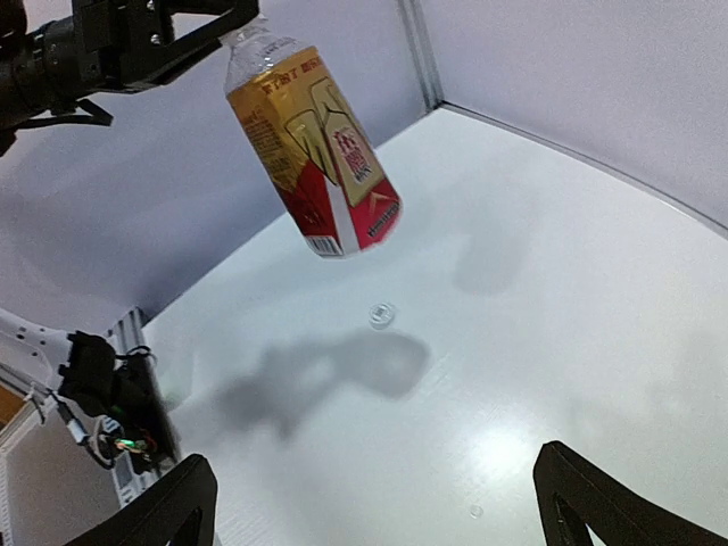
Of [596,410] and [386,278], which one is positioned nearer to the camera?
[596,410]

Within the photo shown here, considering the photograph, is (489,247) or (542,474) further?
(489,247)

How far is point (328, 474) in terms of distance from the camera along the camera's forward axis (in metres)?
0.372

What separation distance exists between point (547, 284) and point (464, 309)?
10.3 centimetres

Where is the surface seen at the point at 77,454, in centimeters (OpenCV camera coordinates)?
(-45.9, 29.8, 48.7)

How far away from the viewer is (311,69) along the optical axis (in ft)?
0.777

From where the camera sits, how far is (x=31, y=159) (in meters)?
0.431

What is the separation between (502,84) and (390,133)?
0.298 m

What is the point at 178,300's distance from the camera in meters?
0.632

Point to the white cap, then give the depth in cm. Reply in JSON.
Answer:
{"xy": [381, 313], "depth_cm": 47.8}

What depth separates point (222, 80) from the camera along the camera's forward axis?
1.849 feet

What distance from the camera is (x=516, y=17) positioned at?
1.507 ft

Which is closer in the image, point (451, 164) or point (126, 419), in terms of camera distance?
point (126, 419)

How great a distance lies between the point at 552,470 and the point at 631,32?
52.1 cm

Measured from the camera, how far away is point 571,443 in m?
0.307

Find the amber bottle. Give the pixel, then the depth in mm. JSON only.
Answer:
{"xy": [320, 159], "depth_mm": 247}

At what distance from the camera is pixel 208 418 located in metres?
0.463

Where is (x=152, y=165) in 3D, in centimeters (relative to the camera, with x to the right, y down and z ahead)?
(-33.0, -17.7, 56.4)

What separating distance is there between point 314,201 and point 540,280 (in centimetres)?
30.0
